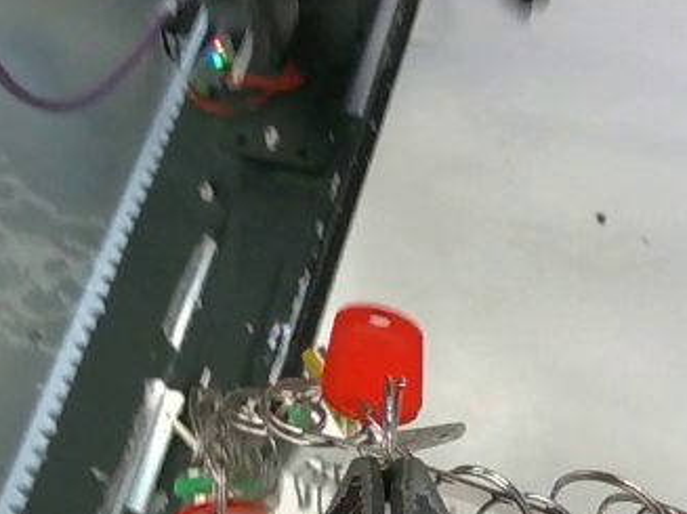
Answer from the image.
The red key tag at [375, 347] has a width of 2.0 centimetres.
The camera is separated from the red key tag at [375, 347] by 17.0 centimetres.
